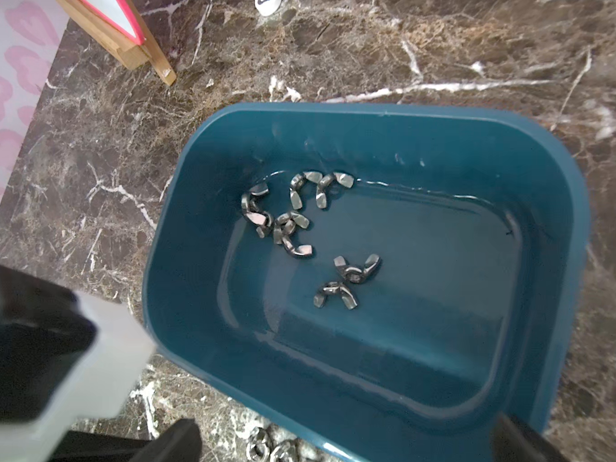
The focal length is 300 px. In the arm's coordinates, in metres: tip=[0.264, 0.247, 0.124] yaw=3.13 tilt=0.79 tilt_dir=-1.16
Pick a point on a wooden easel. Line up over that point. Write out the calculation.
Wooden easel: pixel (131, 53)
Where the gripper would land: (408, 390)
Error right in the picture ≈ -0.247 m
Error up in the picture ≈ 0.285 m
Picture right, in the arm's axes = (cos(yaw), sin(yaw)) = (cos(3.13), sin(3.13)) = (-1.000, 0.012)
Picture up, in the arm's axes = (-sin(yaw), cos(yaw)) = (-0.012, -1.000)
Move = error right × picture right + error up × picture up = -0.247 × (-1.000, 0.012) + 0.285 × (-0.012, -1.000) = (0.244, -0.288) m
Target = tip + move = (0.264, 0.247) + (0.244, -0.288) = (0.508, -0.041) m
Distance to move = √(0.244² + (-0.288)²) = 0.377 m
Lined up before the move (within 0.02 m)? 0.377 ≥ 0.02, so no
